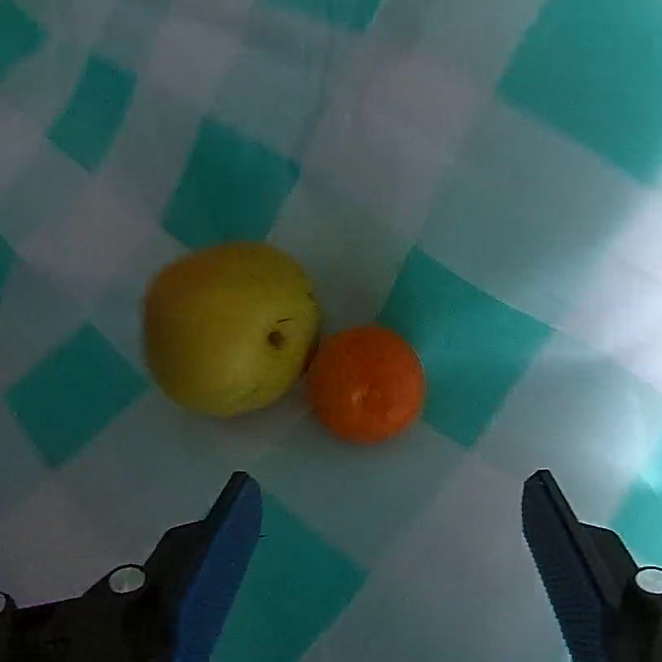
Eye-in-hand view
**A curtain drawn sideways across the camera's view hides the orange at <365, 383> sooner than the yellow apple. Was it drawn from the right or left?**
right

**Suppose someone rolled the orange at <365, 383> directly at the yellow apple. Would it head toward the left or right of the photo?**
left

